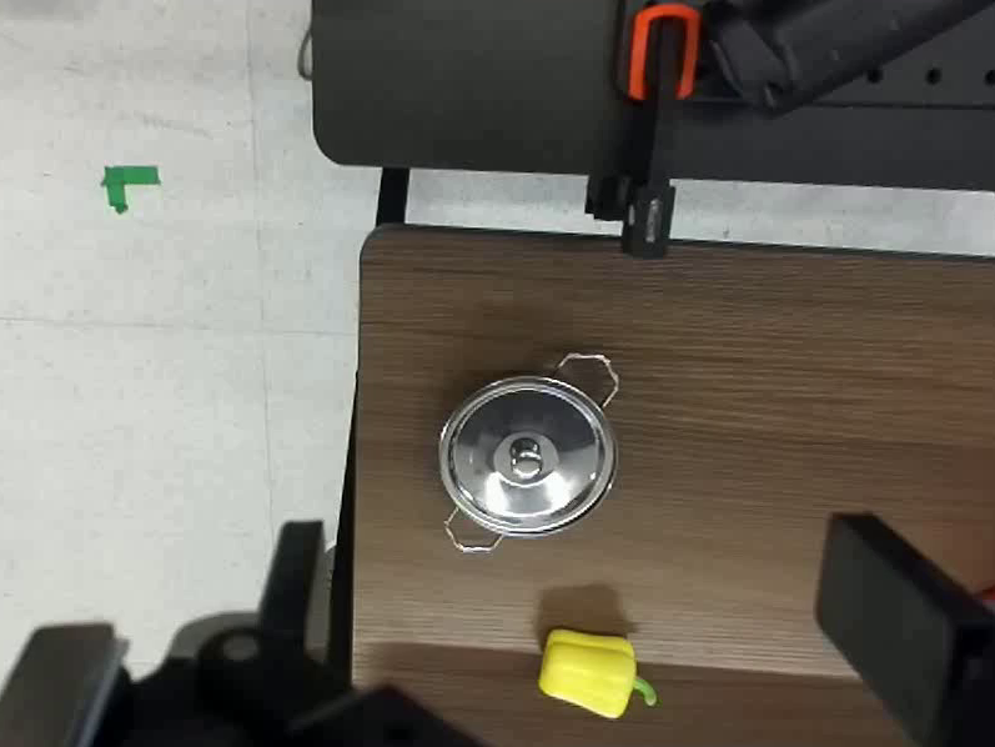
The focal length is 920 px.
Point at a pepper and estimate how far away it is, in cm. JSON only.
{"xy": [587, 670], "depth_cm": 59.7}
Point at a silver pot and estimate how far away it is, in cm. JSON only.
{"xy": [526, 435], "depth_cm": 51.6}
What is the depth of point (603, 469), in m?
0.53
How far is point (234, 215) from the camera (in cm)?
123.0
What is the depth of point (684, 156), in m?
0.46
